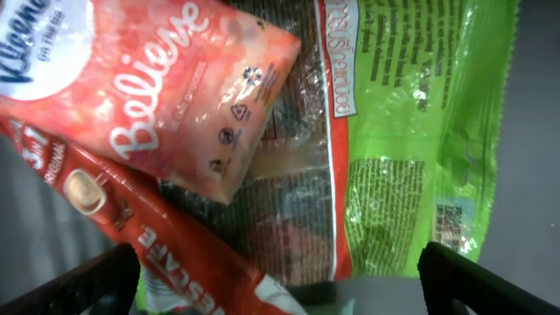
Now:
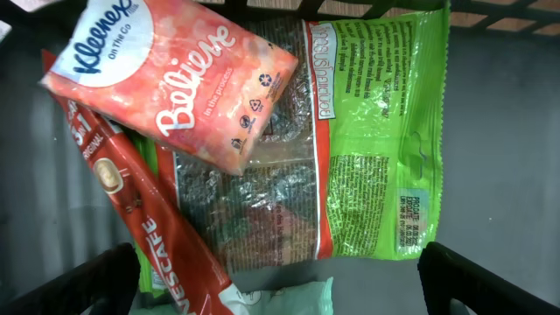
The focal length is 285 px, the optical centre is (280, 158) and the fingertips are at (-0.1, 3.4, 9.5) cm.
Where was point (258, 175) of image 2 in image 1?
[259, 188]
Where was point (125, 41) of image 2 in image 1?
[58, 35]
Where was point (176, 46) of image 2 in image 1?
[126, 37]
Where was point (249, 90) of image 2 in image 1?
[230, 92]
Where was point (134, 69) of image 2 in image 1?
[75, 73]
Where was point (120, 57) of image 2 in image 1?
[54, 58]
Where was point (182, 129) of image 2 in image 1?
[144, 151]
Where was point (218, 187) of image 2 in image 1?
[210, 204]
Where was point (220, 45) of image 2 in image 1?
[188, 30]
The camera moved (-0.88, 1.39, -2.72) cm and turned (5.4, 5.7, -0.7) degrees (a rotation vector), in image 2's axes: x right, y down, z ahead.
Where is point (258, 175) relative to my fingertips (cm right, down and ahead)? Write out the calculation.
In image 1: (259, 188)
Lens distortion: small
Corrected for the turn = (259, 188) rotated by (-5.4, -5.7, 0.7) degrees = (229, 216)
Parallax in y = 216 - 175 = 41 px
Pixels from centre = 216 - 158 = 58 px
Depth = (focal length × move down - pixels from centre × move ahead) / parallax = (285 × 1.39 - 58 × (-2.72)) / 41 = (396.15 - (-157.76)) / 41 = 553.91 / 41 = 13.5 cm
Right of the camera = (x - centre x) × depth / focal length = (258 - 280) × 13.5 / 285 = -1.0 cm
Down from the camera = (y - centre y) × depth / focal length = (175 - 158) × 13.5 / 285 = 0.8 cm
From the fingertips = (right, down, depth) - fingertips = (-1.0, 0.8, 13.5) - (-0.1, 3.4, 9.5) = (-0.9, -2.6, 4.0) cm
Is that point where the fingertips would close? no
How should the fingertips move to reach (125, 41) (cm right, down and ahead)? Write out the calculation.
In image 1: (58, 35)
Lens distortion: small
Corrected for the turn = (58, 35) rotated by (-5.4, -5.7, 0.7) degrees = (20, 54)
Parallax in x = 20 - 125 = -105 px
Pixels from centre = 20 - 280 = -260 px
Depth = (focal length × move right - pixels from centre × move ahead) / parallax = (285 × (-0.88) - (-260) × (-2.72)) / (-105) = (-250.8 - 707.2) / (-105) = -958 / (-105) = 9.1 cm
Right of the camera = (x - centre x) × depth / focal length = (125 - 280) × 9.1 / 285 = -4.9 cm
Down from the camera = (y - centre y) × depth / focal length = (41 - 158) × 9.1 / 285 = -3.7 cm
From the fingertips = (right, down, depth) - fingertips = (-4.9, -3.7, 9.1) - (-0.1, 3.4, 9.5) = (-4.8, -7.1, -0.4) cm
Is that point where the fingertips would close? no
